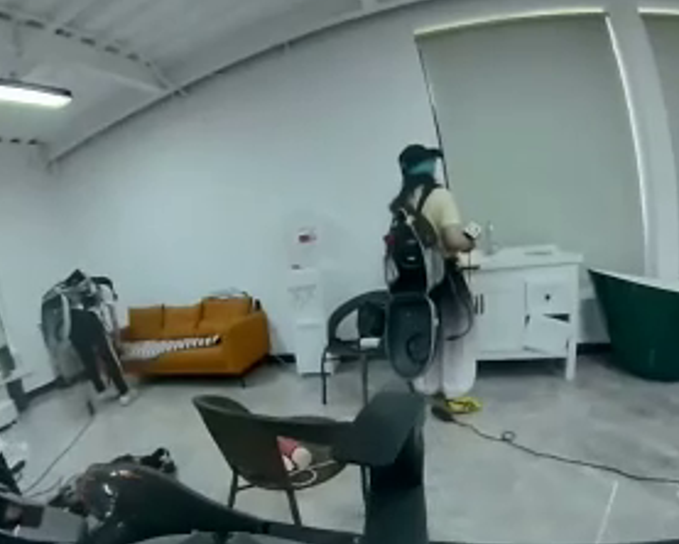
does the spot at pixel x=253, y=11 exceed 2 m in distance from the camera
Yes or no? Yes
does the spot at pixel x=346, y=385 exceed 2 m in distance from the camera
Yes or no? Yes
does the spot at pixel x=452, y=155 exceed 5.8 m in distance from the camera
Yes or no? No
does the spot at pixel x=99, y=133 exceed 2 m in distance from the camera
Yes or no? Yes
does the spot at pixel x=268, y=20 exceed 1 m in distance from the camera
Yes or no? Yes
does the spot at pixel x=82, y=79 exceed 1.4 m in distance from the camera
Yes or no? Yes
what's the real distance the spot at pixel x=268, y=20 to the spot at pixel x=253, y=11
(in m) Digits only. 0.19
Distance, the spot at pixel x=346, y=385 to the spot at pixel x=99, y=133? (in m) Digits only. 3.36
